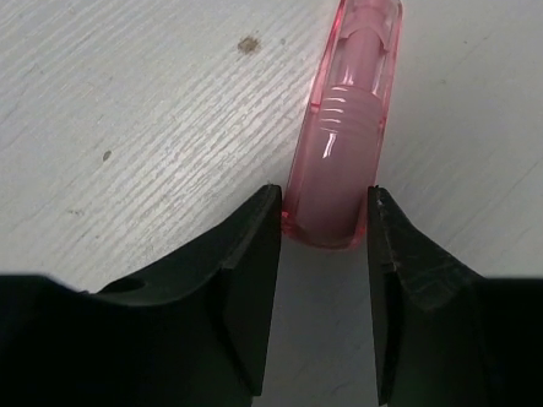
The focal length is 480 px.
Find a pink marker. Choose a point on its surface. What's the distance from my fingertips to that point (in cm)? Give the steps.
Where the fingertips would meet: pixel (323, 197), depth ≈ 14.9 cm
Pink marker: pixel (341, 139), depth ≈ 14.8 cm
Ahead = object depth − fingertip depth = 14.8 − 14.9 = -0.1 cm
Right of the fingertips ≈ 0.5 cm
Down from the fingertips ≈ -1.8 cm
Total distance = √(ahead² + right² + down²) = √((-0.1)² + 0.5² + (-1.8)²) = 1.9 cm
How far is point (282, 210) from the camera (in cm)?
14.9
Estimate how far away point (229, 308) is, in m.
0.085
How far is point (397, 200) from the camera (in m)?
0.158
